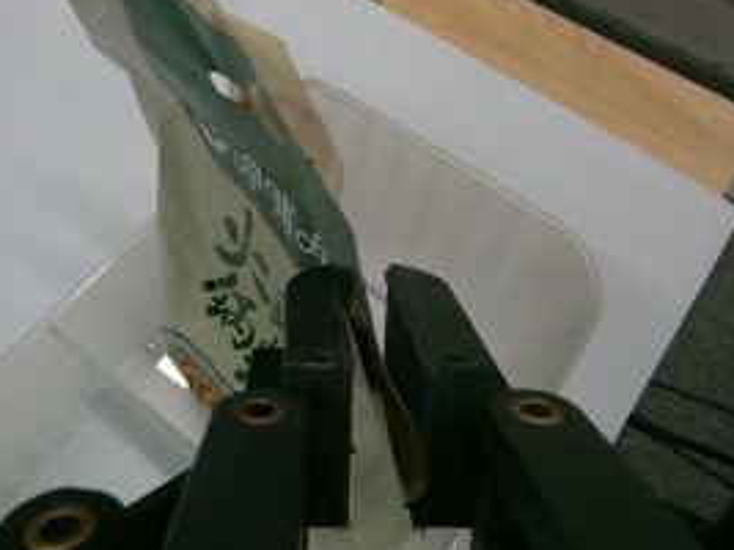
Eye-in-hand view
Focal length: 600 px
The depth of the spot at [666, 191] is 31.8 cm.
From where the picture was taken, the spot at [617, 325] is about 28.0 cm away.
Along the camera's viewing axis, the spot at [427, 45] is 34.8 cm out.
Along the depth axis, the spot at [144, 166] lies beyond the spot at [75, 364] by 7.5 cm.
In camera coordinates, the spot at [641, 177] has a depth of 32.0 cm.
From the lens, the spot at [37, 133] is about 29.4 cm away.
